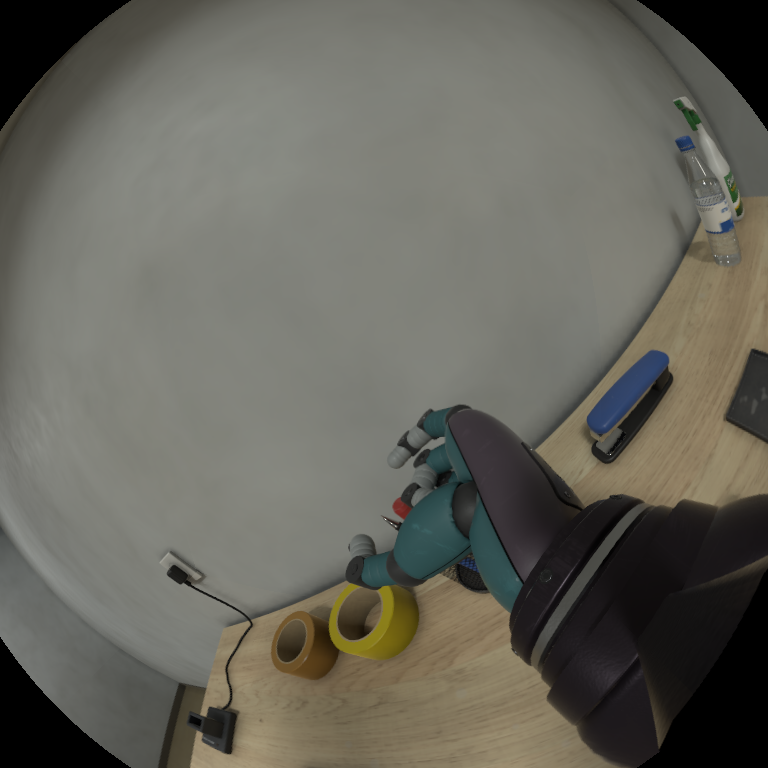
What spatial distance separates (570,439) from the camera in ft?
0.95

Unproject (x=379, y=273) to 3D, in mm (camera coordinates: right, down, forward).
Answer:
(-5, -112, 266)

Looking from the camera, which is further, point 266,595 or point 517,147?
point 266,595

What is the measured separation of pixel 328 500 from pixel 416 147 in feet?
1.45

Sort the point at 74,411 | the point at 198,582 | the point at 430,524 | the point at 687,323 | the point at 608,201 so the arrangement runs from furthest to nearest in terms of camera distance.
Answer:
the point at 198,582 > the point at 74,411 > the point at 608,201 > the point at 687,323 > the point at 430,524

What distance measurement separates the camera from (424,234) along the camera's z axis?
0.26 metres

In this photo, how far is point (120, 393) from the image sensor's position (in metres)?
0.27

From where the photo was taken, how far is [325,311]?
0.27m

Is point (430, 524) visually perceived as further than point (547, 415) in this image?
No

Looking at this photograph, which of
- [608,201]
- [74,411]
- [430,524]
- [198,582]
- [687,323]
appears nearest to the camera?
[430,524]

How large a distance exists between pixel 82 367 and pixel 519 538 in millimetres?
556

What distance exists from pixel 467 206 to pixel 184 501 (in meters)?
0.56

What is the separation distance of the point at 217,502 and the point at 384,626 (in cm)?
28.3

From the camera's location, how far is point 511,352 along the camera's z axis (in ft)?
0.99

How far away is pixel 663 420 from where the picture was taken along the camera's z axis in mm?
191

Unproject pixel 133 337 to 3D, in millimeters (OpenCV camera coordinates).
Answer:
(-327, -61, 254)

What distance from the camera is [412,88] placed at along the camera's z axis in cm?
19.6

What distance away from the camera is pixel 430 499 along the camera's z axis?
9.6cm

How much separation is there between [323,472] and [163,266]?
1.067 feet

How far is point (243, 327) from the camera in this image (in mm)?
268

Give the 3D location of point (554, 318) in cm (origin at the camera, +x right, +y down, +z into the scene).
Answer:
(21.1, -8.1, 29.2)

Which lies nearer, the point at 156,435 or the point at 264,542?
the point at 156,435

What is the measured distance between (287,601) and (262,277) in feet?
1.88
